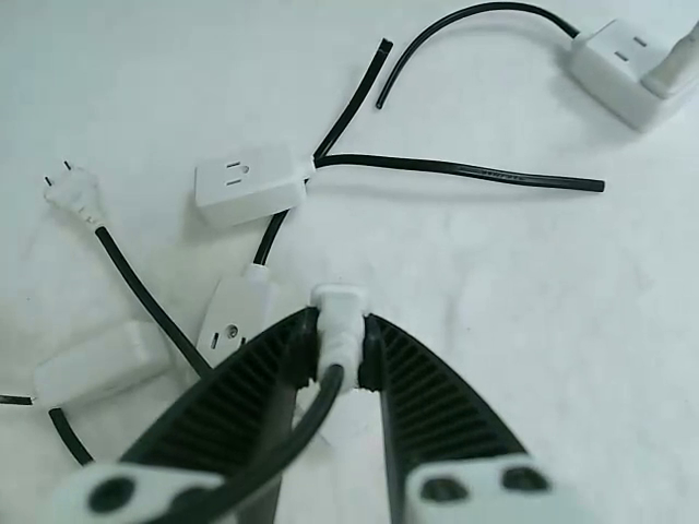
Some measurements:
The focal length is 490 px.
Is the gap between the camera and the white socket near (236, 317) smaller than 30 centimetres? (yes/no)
yes
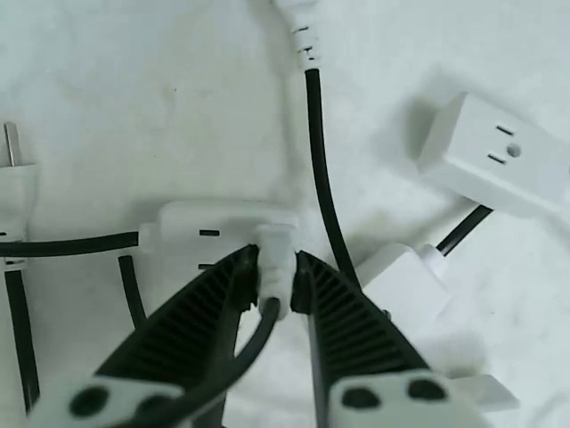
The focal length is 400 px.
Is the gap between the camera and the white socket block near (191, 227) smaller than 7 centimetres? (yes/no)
no
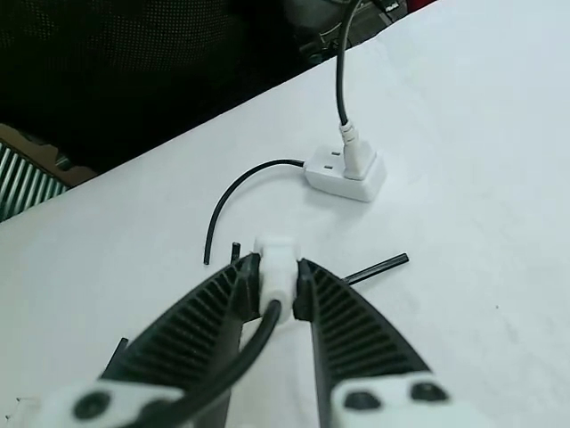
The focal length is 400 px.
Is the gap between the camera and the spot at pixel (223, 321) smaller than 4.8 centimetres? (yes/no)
no
